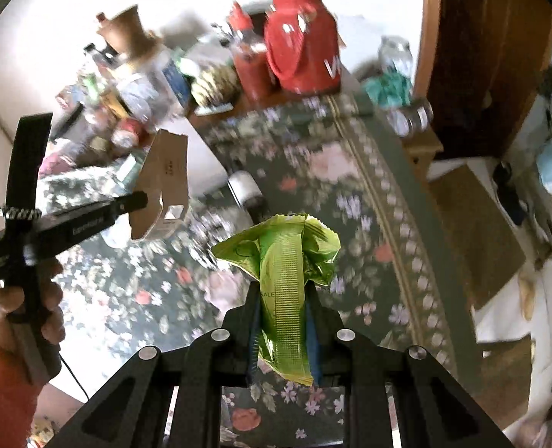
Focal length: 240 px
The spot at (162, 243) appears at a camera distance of 10.2in.
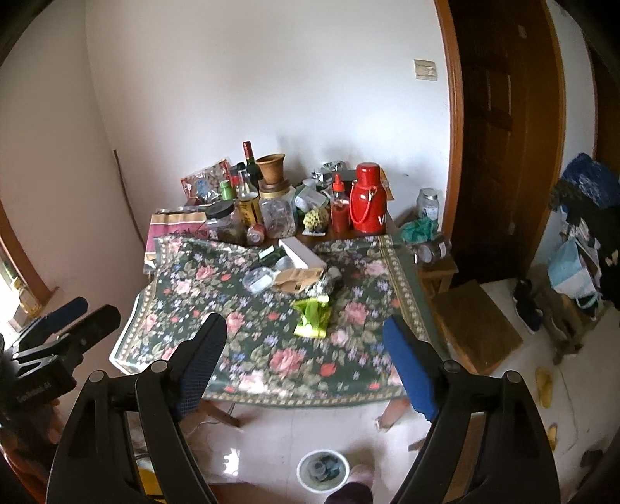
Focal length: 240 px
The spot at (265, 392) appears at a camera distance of 14.4in.
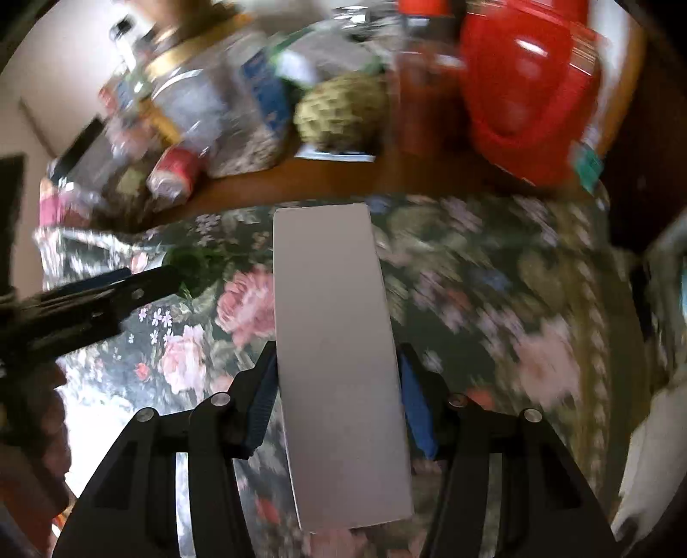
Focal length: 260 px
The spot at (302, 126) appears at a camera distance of 9.2in.
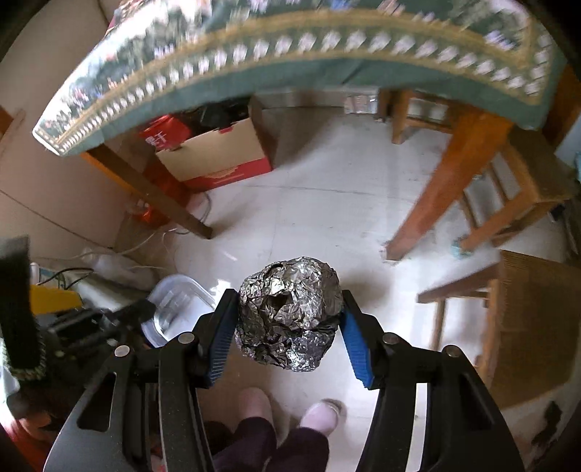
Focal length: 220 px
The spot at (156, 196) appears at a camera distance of 21.2in.
